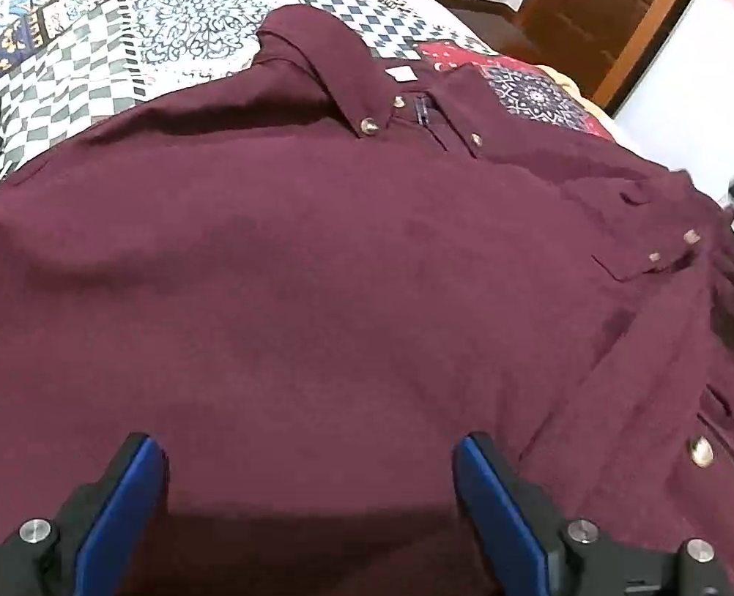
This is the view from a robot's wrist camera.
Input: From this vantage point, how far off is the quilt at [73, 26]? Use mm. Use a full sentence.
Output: Relative to the camera, the quilt at [73, 26] sits at a depth of 269 mm.
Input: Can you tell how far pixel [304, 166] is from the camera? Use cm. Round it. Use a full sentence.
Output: Pixel [304, 166] sits 18 cm from the camera.
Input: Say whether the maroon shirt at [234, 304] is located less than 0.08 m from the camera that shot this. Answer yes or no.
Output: No
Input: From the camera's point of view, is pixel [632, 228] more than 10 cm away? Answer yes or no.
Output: Yes
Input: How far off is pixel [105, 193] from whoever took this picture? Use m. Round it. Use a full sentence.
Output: Pixel [105, 193] is at a depth of 0.15 m.
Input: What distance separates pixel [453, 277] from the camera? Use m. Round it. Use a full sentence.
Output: Looking through the camera, pixel [453, 277] is about 0.17 m away.
